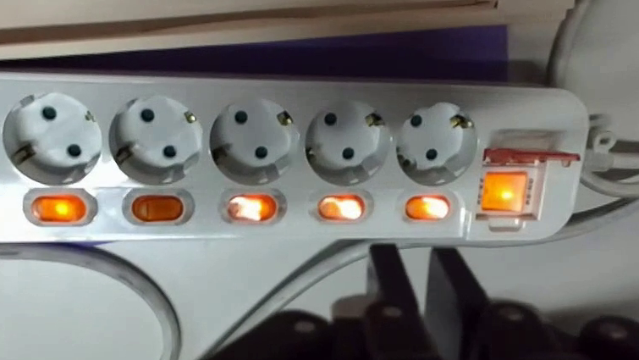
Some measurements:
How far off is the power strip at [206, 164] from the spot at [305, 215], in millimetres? ~53 millimetres
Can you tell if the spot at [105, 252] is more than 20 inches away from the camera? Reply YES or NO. NO
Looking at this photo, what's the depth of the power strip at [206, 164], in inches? ~10.9 inches
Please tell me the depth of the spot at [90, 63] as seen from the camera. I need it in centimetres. ~28.6 centimetres
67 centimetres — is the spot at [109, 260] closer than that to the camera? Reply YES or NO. YES
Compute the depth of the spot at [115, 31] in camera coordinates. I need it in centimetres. ~28.1 centimetres
